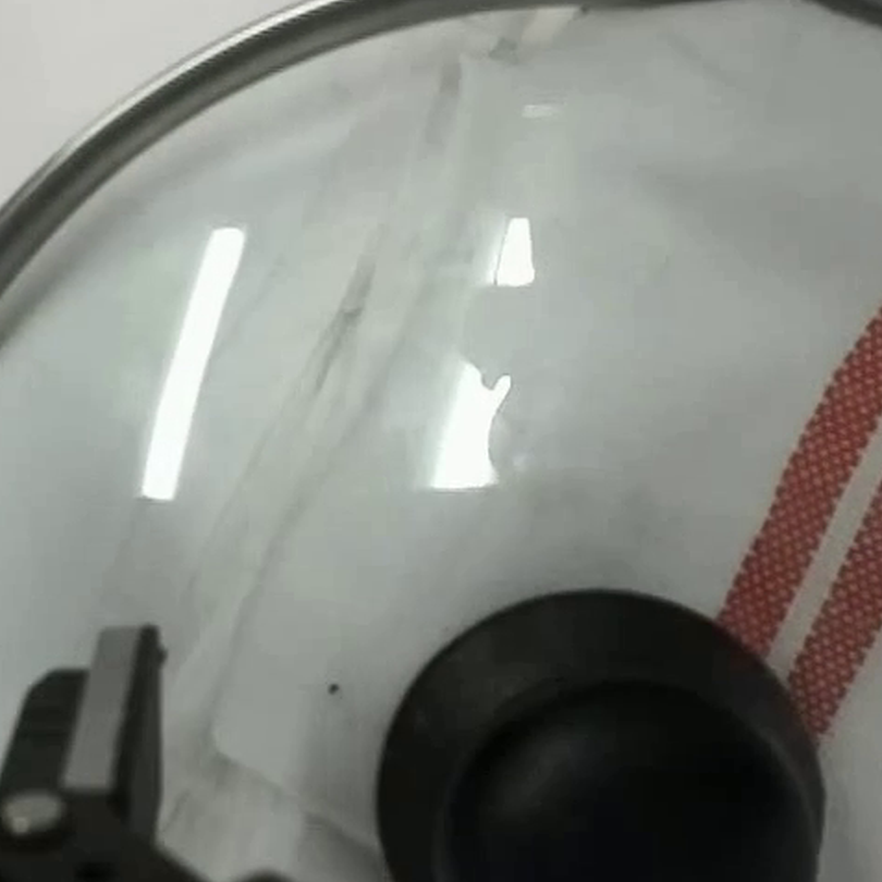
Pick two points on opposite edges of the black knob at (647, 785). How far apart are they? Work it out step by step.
Actual span: about 6.0 cm
Edges: (379, 772), (824, 795)
Span in the image = sqrt((824 - 379)^2 + (795 - 772)^2) = 446 px
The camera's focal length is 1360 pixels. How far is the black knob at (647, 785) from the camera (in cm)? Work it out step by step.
Depth = focal length * actual span / span in the image = 1360 * 6.0 / 446 = 18.3 cm
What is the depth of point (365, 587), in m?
0.217
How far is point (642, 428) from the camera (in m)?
0.209
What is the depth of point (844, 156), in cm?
20.5
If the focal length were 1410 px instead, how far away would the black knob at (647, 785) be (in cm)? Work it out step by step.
Depth = focal length * actual span / span in the image = 1410 * 6.0 / 446 = 19.0 cm
